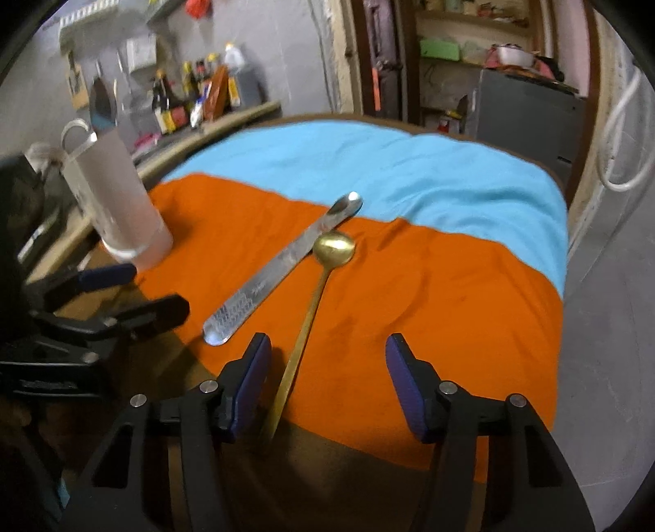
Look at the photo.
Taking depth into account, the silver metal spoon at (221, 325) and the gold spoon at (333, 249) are 8.8cm apart.
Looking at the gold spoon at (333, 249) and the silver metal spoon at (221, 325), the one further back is the gold spoon.
